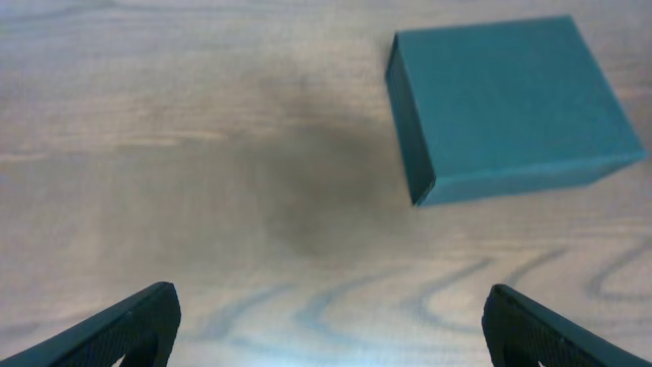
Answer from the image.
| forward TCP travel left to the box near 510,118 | 0.243 meters |
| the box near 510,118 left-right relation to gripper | right |
